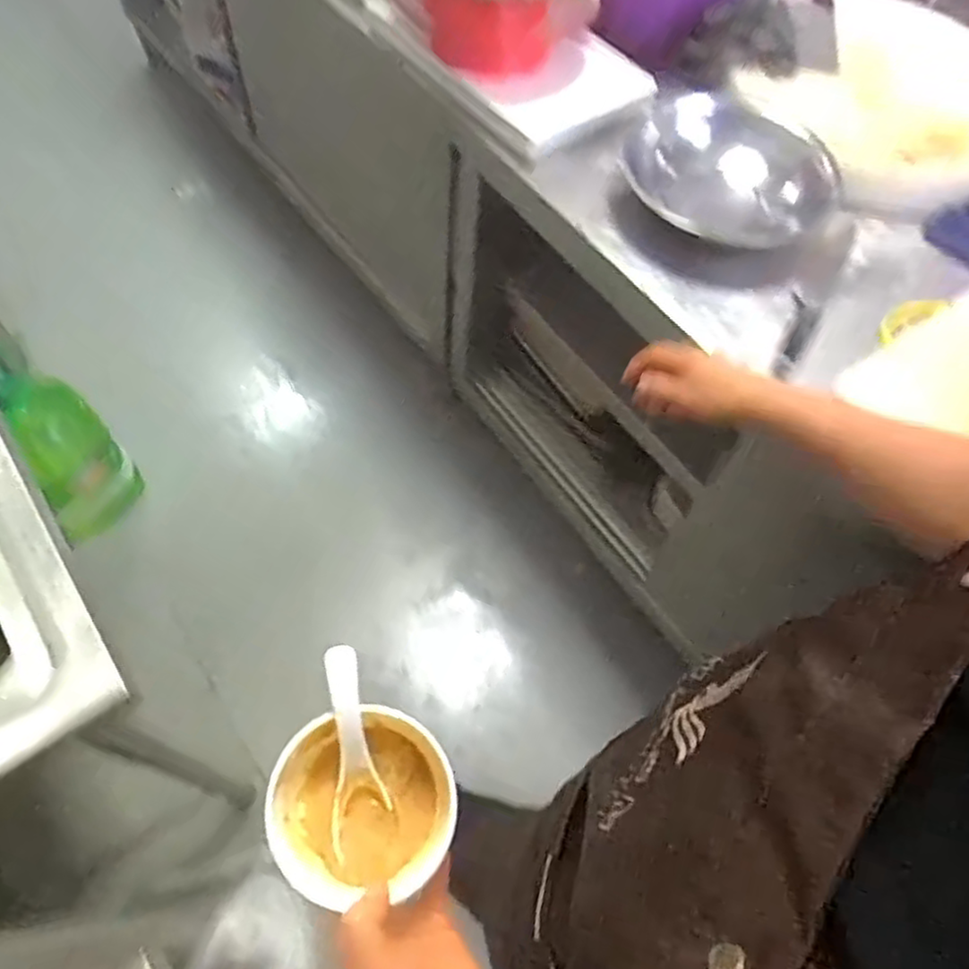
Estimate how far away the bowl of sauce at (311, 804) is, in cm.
42.9
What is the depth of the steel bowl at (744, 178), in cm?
93.9
